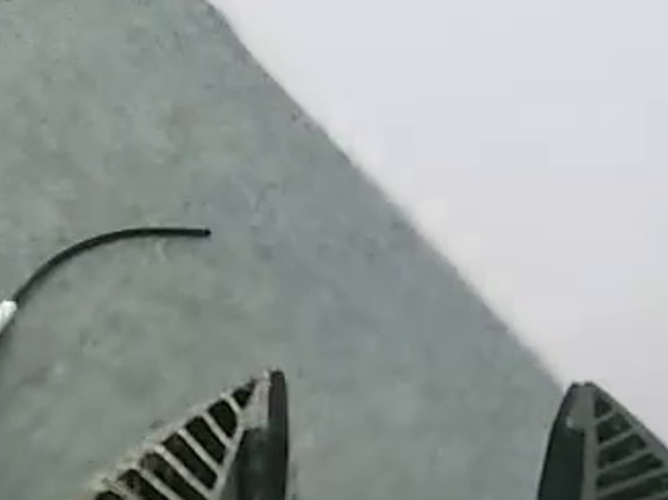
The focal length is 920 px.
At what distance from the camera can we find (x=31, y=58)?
20.70 inches

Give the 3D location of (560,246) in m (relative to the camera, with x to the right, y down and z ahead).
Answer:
(0.134, -0.002, 0.544)

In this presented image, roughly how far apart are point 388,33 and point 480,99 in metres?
0.070

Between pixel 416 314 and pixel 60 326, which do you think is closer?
pixel 60 326

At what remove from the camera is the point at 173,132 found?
54.0cm

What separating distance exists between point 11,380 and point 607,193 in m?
0.322

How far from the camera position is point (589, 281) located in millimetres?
543

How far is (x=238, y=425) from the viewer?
0.389ft

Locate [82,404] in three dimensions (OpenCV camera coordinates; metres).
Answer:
(-0.113, 0.070, 0.423)

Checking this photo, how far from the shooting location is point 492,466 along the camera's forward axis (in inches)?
19.99

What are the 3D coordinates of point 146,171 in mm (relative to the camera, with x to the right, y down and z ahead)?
(-104, -44, 515)

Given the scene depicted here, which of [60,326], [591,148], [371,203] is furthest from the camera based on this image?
[371,203]

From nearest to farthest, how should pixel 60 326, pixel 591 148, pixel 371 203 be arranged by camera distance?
pixel 60 326 → pixel 591 148 → pixel 371 203

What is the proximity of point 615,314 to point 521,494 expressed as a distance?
0.121 metres

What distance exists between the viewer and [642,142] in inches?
19.06

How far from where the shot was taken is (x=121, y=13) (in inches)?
22.69

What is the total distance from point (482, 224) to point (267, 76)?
0.171 m

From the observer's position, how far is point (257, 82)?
598 mm

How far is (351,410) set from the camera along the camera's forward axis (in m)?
0.486

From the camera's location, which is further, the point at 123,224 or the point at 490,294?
the point at 490,294

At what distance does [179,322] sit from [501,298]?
0.712ft

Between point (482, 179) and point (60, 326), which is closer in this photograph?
point (60, 326)

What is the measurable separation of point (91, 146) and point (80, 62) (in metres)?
0.063
